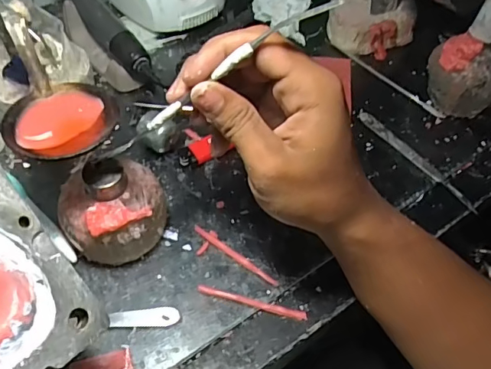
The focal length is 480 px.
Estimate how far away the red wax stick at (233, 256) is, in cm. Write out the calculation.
Opposite edges: (194, 227), (278, 283)
Physical size parallel to the image plane ≈ 7.8 cm
Apparent size = √((278 − 194)² + (283 − 227)²) = 101 px
Depth = focal length × physical size ÷ apparent size = 480 × 7.8 ÷ 101 = 37.1 cm
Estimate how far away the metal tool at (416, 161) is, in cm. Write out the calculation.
Opposite edges: (359, 113), (475, 207)
Physical size parallel to the image plane ≈ 13.8 cm
Apparent size = √((475 − 359)² + (207 − 113)²) = 149 px
Depth = focal length × physical size ÷ apparent size = 480 × 13.8 ÷ 149 = 44.5 cm
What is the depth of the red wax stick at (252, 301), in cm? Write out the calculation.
Opposite edges: (197, 289), (307, 317)
Physical size parallel to the image plane ≈ 8.2 cm
Apparent size = √((307 − 197)² + (317 − 289)²) = 114 px
Depth = focal length × physical size ÷ apparent size = 480 × 8.2 ÷ 114 = 34.5 cm
